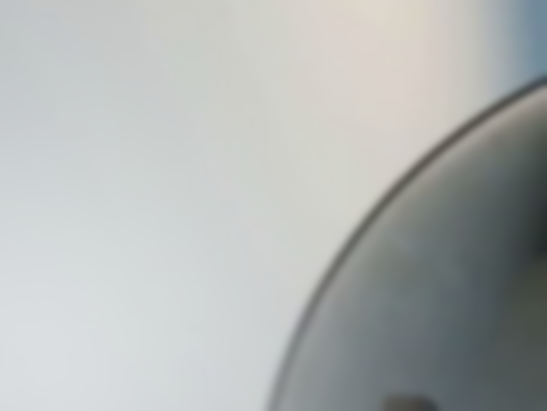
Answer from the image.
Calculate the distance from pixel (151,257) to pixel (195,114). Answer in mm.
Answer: 115 millimeters
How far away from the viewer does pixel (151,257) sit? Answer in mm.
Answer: 739 millimeters
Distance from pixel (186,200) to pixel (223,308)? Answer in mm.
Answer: 85 millimeters
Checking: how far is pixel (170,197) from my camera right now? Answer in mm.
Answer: 760 millimeters
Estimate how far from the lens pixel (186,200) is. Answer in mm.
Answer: 775 millimeters
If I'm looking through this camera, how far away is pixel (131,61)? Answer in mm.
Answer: 738 millimeters
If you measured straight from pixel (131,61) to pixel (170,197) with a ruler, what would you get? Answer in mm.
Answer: 96 millimeters
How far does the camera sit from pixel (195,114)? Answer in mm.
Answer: 790 millimeters
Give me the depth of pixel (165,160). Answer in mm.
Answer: 759 millimeters
